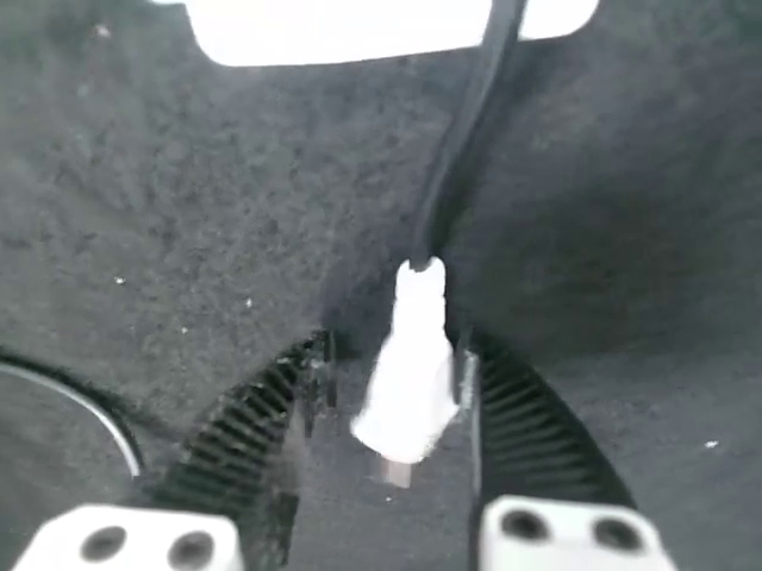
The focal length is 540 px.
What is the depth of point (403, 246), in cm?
10.3
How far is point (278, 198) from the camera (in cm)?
9.9
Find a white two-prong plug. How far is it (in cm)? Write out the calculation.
Position in the image: (411, 368)
Opposite edges: (375, 359), (455, 384)
Size in pixels = sqrt((455 - 375)**2 + (384 - 359)**2) = 84 px
Physical size ~ 1.8 cm
Distance from the camera = focal length * physical size / size in pixels = 540 * 1.8 / 84 = 11.6 cm
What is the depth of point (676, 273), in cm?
10.3
